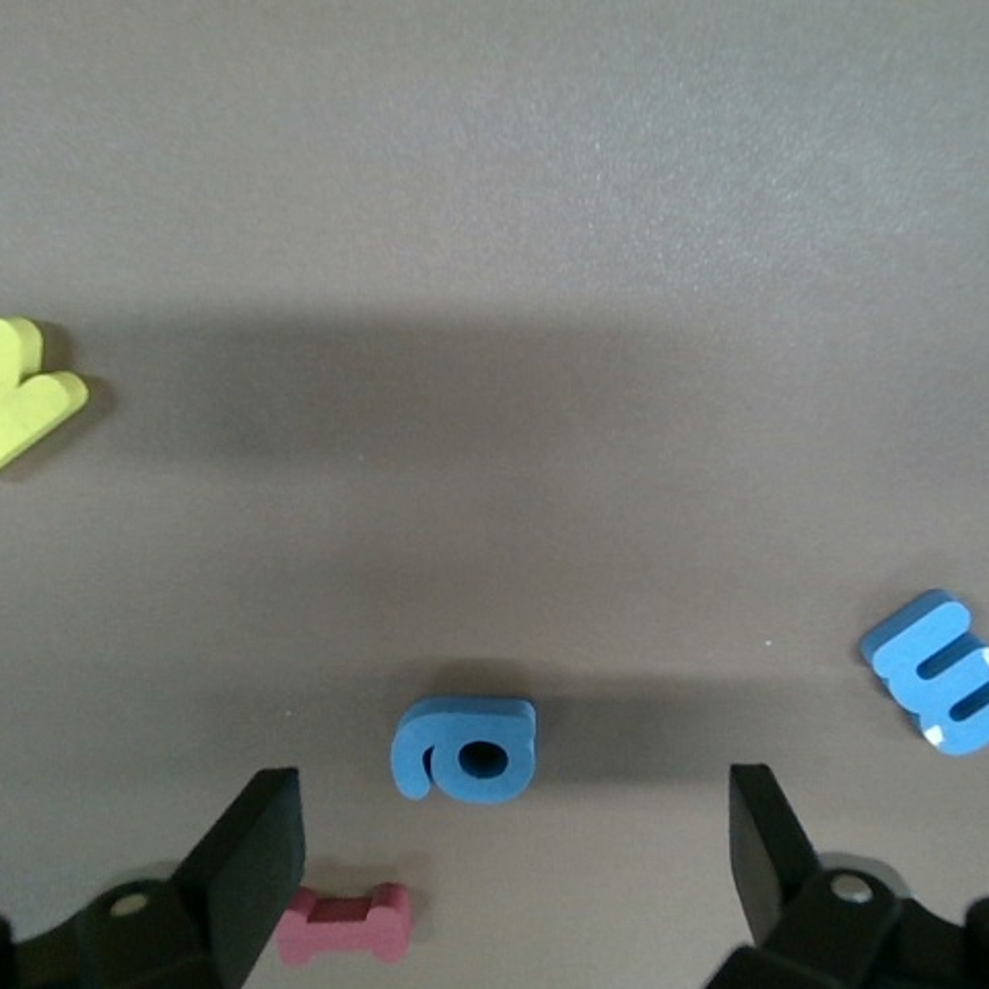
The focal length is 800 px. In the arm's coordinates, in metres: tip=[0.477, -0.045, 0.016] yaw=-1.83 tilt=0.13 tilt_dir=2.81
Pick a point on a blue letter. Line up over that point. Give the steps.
Blue letter: pixel (464, 746)
Spot straight below the gripper: (518, 745)
Error right in the image ≈ -0.014 m
Error up in the image ≈ -0.004 m
Image right, in the arm's axes = (cos(yaw), sin(yaw)) = (cos(-1.83), sin(-1.83)) = (-0.256, -0.967)
Image up, in the arm's axes = (-sin(yaw), cos(yaw)) = (0.967, -0.256)
Move = error right × image right + error up × image up = -0.014 × (-0.256, -0.967) + (-0.004) × (0.967, -0.256) = (0.000, 0.015) m
Target = tip + move = (0.477, -0.045) + (0.000, 0.015) = (0.477, -0.030) m
Length of the move = √(0.000² + 0.015²) = 0.015 m
Already lined up (within 0.02 m)? 0.015 < 0.02, so yes
